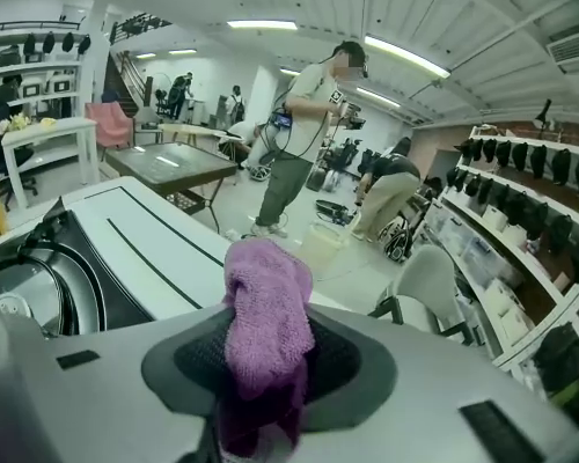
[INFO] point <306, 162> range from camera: 46.8 inches.
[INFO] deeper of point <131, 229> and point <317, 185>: Point <317, 185>.
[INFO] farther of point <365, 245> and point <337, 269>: Point <365, 245>.
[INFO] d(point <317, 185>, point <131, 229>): 134.8 inches.
